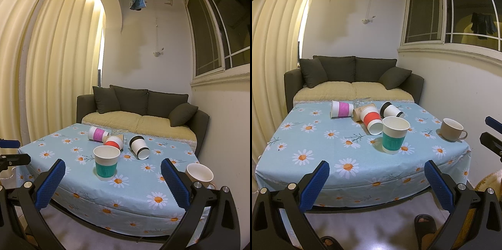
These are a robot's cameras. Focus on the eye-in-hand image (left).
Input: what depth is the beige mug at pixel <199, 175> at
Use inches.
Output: 11.2 in from the camera.
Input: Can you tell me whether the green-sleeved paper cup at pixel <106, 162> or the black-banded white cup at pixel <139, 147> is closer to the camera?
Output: It looks like the green-sleeved paper cup is nearer.
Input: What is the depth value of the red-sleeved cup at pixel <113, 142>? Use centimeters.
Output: Somewhere near 44.9 cm.
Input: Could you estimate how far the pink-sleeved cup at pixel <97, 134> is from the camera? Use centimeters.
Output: About 55.7 cm from the camera.
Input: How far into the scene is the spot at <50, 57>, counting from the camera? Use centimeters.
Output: About 80.9 cm.
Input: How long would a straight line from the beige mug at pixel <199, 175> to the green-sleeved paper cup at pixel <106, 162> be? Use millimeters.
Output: I get 284 mm.
